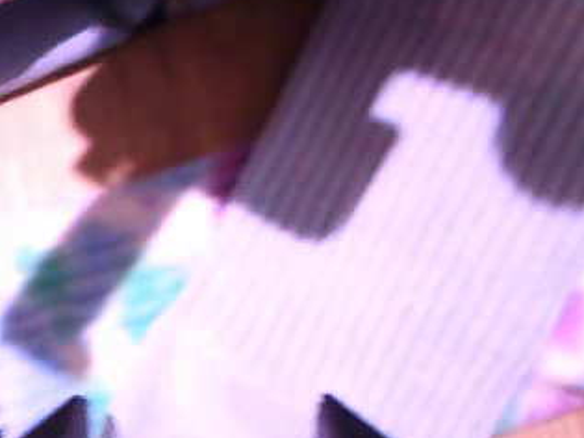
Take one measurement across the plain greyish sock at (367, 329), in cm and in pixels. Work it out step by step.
True size ≈ 6.6 cm
Edge pixels: (213, 247), (504, 403)
Size in pixels = √((504 − 213)² + (403 − 247)²) = 330 px
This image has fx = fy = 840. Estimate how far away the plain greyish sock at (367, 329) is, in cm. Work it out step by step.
Depth = focal length × true size / size in pixels = 840 × 6.6 / 330 = 16.8 cm
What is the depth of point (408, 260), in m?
0.170
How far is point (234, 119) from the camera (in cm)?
18.7
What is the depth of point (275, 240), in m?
0.179
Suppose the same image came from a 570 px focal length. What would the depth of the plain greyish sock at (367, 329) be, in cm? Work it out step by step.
Depth = focal length × true size / size in pixels = 570 × 6.6 / 330 = 11.4 cm
